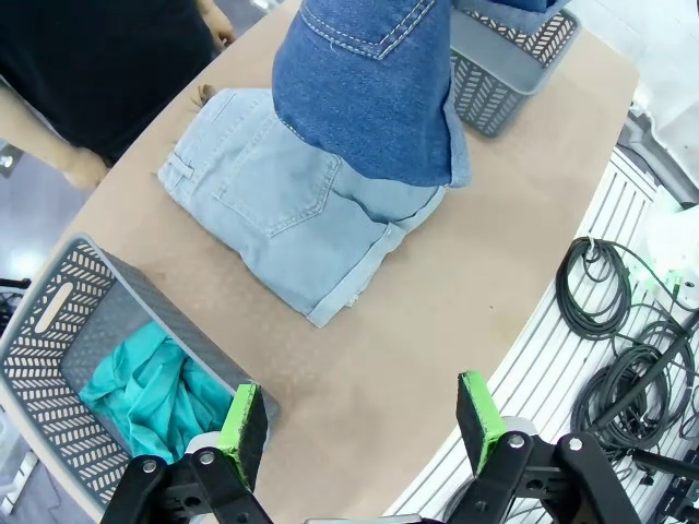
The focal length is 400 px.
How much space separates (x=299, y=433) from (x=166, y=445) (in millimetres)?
157

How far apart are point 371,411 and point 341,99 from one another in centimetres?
35.4

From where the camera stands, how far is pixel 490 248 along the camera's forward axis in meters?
0.484

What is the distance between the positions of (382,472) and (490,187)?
1.282 ft

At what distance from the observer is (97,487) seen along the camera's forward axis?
32.1 centimetres

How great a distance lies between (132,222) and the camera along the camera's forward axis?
0.490 m

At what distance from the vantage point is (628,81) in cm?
54.9

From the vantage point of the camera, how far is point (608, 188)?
657mm

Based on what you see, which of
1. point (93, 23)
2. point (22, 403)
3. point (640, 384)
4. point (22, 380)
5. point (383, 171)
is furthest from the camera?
point (640, 384)

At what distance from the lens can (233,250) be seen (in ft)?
1.580

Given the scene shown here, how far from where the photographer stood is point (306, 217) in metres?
0.414

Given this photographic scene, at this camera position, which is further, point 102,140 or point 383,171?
point 102,140

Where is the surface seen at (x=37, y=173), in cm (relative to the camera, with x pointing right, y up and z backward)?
(-151.4, 44.3, -146.0)

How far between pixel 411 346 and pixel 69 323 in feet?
1.451

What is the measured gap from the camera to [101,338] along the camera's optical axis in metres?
0.452

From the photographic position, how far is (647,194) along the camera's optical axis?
657 mm

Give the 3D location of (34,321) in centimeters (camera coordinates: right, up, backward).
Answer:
(-37.4, -6.9, -36.0)

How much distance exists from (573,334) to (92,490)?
741mm

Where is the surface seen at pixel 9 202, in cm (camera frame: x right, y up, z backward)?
(-170.0, 30.8, -143.1)

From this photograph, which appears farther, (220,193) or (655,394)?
(655,394)

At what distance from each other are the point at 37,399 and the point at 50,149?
1.410 ft

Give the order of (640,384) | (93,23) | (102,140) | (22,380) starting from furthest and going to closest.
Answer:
(102,140) > (640,384) > (93,23) > (22,380)

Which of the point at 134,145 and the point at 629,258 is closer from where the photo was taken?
the point at 134,145
